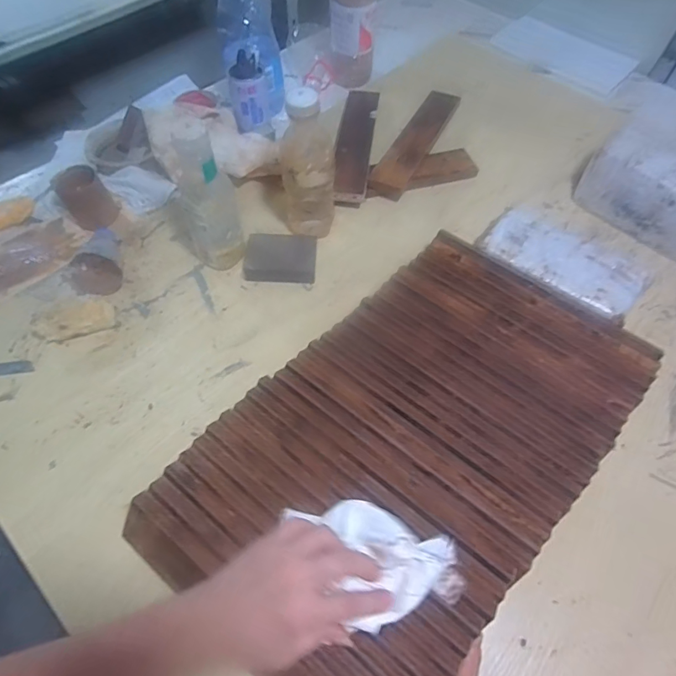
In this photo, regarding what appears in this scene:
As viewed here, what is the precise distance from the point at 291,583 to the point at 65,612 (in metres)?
0.249

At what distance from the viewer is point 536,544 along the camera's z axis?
0.405 metres

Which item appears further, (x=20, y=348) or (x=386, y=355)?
(x=20, y=348)

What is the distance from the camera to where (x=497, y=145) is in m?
0.800

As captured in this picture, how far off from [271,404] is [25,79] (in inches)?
45.71

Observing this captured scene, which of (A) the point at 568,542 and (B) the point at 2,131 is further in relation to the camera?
(B) the point at 2,131

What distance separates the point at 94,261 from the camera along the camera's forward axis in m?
0.615

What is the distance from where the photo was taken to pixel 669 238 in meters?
0.655

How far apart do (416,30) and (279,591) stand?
1277 millimetres

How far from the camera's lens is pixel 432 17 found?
3.659ft

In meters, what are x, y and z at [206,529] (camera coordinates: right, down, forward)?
(-0.124, 0.179, 0.409)

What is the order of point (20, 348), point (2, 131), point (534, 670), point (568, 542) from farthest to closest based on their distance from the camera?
point (2, 131), point (20, 348), point (568, 542), point (534, 670)

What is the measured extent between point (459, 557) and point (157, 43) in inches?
70.96

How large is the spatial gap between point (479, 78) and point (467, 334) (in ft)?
2.237

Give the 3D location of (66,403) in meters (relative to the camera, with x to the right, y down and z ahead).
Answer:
(-0.325, 0.078, 0.522)

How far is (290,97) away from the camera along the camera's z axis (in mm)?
503

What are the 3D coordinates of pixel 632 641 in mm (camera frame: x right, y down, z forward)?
(283, 292, 420)

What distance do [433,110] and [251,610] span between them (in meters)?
0.850

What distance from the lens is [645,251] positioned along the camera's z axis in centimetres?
68.3

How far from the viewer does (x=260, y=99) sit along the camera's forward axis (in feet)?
2.484

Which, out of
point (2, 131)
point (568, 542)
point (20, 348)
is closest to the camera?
point (568, 542)

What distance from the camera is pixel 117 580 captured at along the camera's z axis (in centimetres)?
43.3

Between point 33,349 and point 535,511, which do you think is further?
point 33,349
